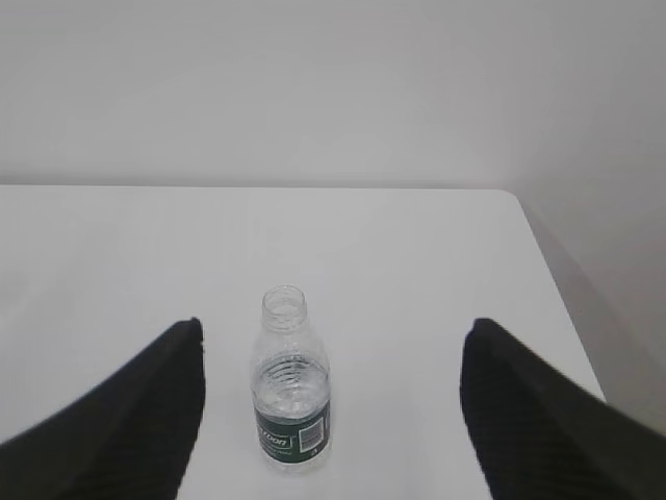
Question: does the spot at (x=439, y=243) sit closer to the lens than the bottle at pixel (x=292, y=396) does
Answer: No

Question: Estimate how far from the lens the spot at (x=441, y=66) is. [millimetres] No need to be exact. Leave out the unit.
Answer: 643

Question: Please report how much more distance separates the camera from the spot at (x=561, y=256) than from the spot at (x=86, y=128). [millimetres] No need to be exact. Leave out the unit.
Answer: 114

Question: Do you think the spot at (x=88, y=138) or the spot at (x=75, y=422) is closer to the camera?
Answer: spot at (x=75, y=422)

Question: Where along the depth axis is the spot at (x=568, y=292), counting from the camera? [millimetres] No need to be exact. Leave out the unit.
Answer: 890

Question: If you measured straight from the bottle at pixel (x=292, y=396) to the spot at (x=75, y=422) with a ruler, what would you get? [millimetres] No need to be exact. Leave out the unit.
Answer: 298

